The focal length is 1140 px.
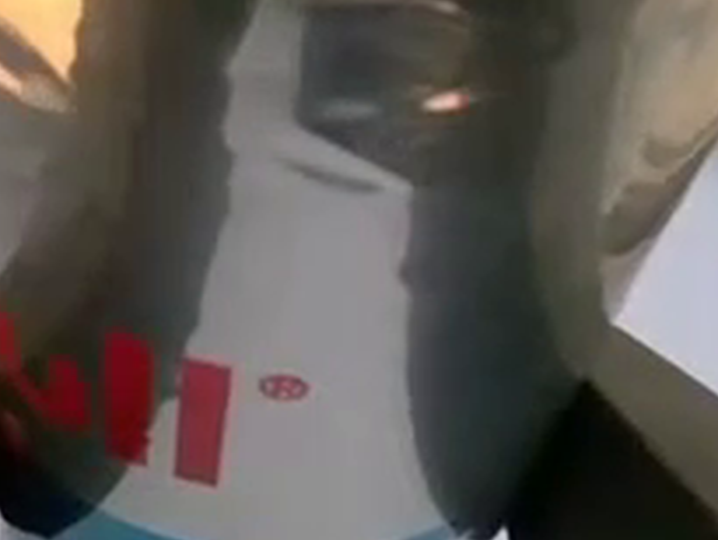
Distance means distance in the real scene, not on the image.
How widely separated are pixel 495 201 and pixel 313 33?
15 mm

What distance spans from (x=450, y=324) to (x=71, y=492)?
32 mm

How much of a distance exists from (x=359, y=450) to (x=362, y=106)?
1.08 inches

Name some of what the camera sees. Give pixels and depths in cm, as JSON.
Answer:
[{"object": "slim blue-and-silver canned beverage", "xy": [376, 5], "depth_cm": 4.9}]

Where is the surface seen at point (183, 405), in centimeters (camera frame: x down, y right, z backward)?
(0.8, -1.1, -6.9)

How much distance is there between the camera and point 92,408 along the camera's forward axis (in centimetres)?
7.2

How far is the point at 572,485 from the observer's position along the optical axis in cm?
8.4

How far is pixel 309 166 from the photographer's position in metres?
0.06

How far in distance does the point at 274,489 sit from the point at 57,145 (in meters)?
0.03

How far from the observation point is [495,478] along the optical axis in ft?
0.28

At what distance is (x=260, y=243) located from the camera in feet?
0.20

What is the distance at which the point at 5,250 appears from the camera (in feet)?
0.21

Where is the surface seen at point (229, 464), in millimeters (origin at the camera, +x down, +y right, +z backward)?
(12, -8, -73)

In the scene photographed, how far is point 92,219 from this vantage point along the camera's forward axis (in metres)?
0.06

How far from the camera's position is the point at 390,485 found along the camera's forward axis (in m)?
0.08
